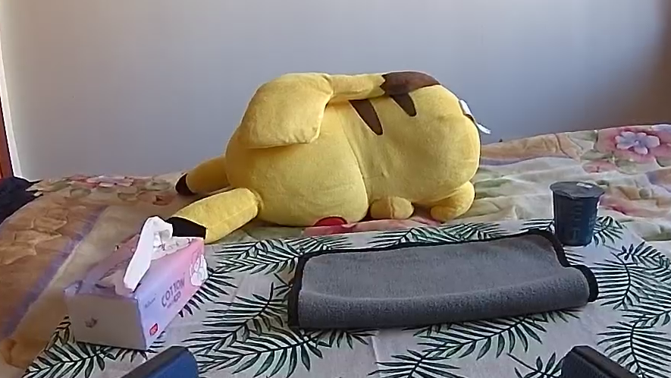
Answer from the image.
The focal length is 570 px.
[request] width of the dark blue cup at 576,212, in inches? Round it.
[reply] About 2 in across.
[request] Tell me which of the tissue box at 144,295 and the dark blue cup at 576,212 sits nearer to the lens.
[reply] The tissue box is nearer.
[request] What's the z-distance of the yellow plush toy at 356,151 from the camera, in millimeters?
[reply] Roughly 821 mm.
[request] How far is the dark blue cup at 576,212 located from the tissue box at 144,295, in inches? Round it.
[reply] About 19 in.
